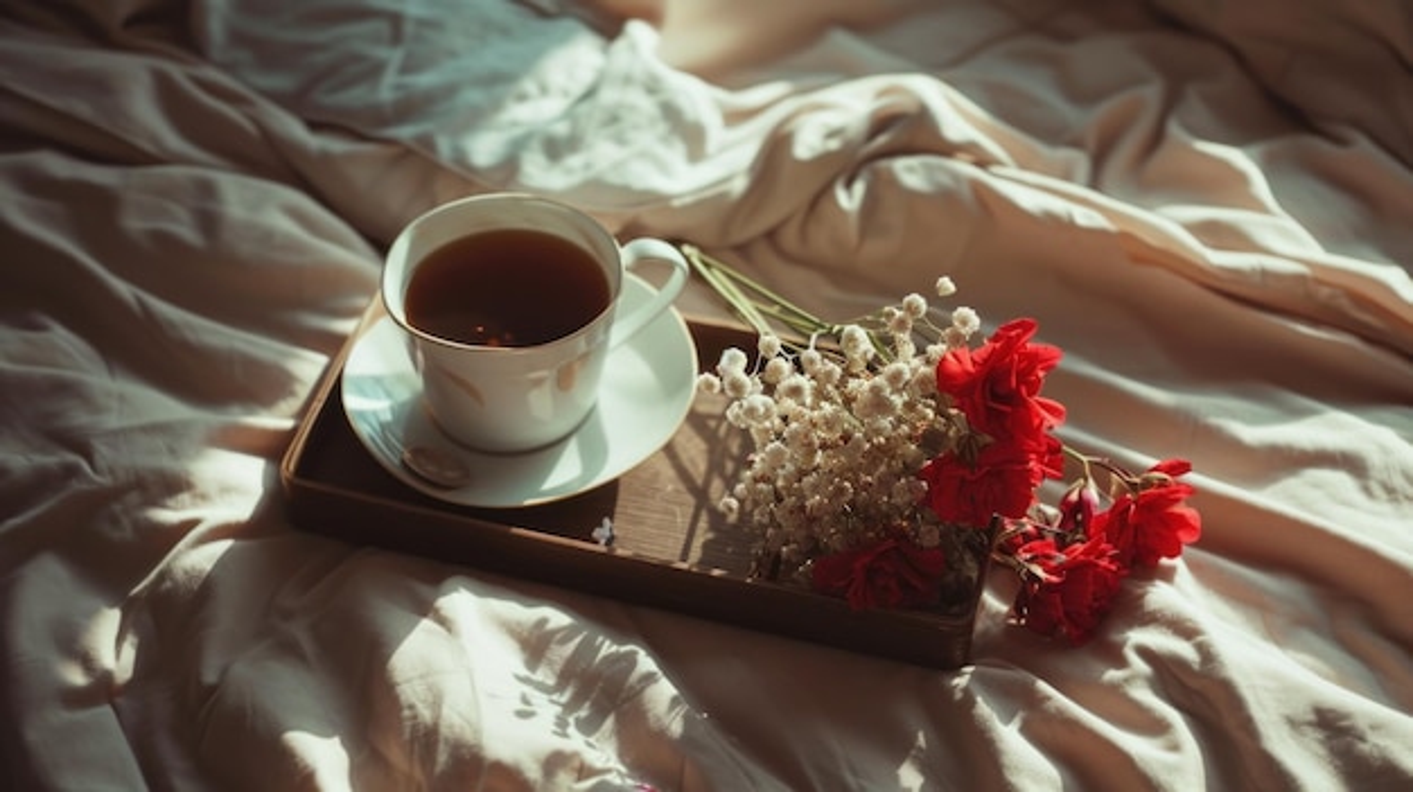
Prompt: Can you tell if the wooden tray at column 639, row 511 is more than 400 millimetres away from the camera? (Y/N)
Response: Y

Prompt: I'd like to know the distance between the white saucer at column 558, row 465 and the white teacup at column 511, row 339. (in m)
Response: 0.057 metres

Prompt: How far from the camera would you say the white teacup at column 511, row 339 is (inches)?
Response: 37.3 inches

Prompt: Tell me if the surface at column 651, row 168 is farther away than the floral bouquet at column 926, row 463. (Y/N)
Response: Y

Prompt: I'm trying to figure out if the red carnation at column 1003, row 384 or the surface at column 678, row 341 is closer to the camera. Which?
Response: the red carnation at column 1003, row 384

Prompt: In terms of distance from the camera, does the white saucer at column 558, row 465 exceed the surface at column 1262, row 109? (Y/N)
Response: N

